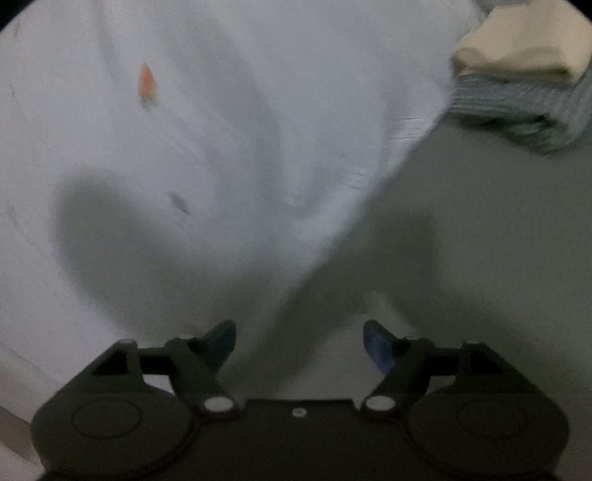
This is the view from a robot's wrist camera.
Q1. distance camera the white garment located at <185, 148>
Report lengths in millimetres.
A1. 401 millimetres

Q2. The spot at <189, 199> is how far from the camera, in millimetres?
A2. 450 millimetres

Q3. Does the spot at <229, 269> fall at a range of less than 800 millimetres from the camera? (yes/no)
A3. yes

